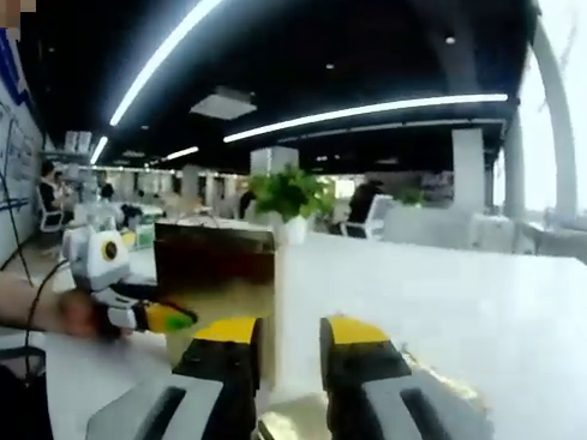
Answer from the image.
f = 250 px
### Tell me the distance between the camera and the box located at [214, 263]. (in feet) Answer in a sentence.
Looking through the camera, the box located at [214, 263] is about 0.7 ft away.

### Tell me the distance between the camera and the surface at [102, 95]. (in feet) Answer in a sentence.
Looking through the camera, the surface at [102, 95] is about 9.8 ft away.

### Tell me the distance between the camera and the surface at [479, 192]. (in feet) Answer in a sentence.
Looking through the camera, the surface at [479, 192] is about 13.4 ft away.

### Tell me the distance between the camera and the surface at [226, 383]. (in feet) Answer in a sentence.
Looking through the camera, the surface at [226, 383] is about 0.2 ft away.

